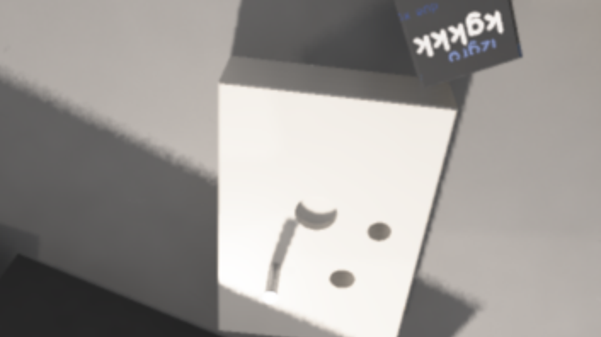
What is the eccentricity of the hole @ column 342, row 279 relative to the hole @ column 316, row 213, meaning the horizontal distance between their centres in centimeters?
Around 2.8 cm.
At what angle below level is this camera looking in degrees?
Around 56 deg.
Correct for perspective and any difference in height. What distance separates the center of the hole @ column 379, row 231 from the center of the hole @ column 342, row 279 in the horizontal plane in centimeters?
Around 2.3 cm.
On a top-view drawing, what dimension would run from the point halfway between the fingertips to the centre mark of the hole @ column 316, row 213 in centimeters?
Around 0.6 cm.
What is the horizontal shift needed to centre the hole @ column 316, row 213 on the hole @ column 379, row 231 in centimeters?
Around 2.0 cm.
